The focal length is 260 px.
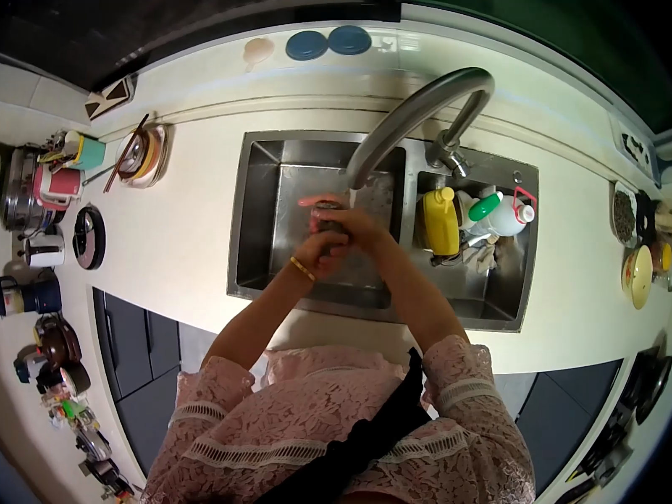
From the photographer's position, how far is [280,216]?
0.801 m

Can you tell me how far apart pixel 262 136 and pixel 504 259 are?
787 millimetres

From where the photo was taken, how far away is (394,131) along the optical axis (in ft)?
0.609

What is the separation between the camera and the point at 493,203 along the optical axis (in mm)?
479

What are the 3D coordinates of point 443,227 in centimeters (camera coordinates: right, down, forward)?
(23.4, -5.4, 52.8)

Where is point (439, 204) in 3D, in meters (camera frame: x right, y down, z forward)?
(0.227, -0.104, 0.530)

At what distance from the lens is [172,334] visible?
1402 millimetres

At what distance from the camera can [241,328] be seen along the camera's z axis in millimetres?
360

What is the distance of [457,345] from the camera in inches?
10.88

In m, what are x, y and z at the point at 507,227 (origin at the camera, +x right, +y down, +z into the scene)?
(0.407, -0.058, 0.510)

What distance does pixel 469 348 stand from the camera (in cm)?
28.1

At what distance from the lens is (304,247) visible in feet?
1.379

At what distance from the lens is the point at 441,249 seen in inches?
21.28
